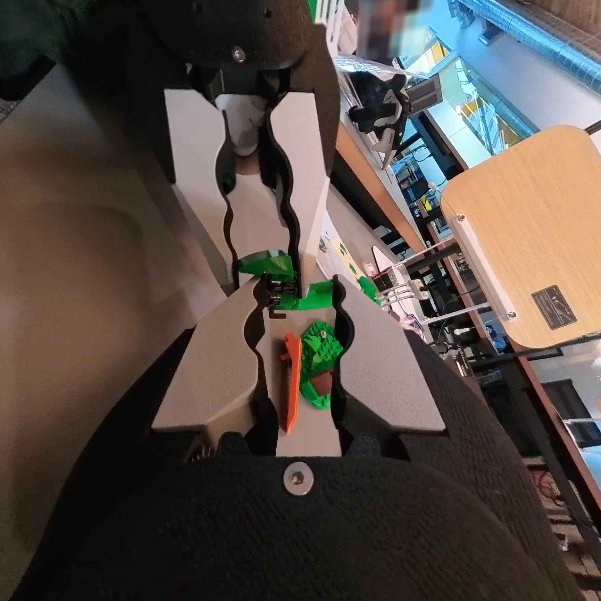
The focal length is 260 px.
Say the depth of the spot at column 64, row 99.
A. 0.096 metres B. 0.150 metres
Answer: B.
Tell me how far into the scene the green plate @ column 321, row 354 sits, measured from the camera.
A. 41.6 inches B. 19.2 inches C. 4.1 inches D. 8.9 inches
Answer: D.
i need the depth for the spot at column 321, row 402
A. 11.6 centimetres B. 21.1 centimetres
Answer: B.
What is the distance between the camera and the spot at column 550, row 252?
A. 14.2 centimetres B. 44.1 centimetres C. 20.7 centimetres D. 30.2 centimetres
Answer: B.
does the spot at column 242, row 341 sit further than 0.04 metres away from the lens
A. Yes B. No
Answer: A.
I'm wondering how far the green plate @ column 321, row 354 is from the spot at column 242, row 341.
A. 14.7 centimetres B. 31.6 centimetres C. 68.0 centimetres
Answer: A.
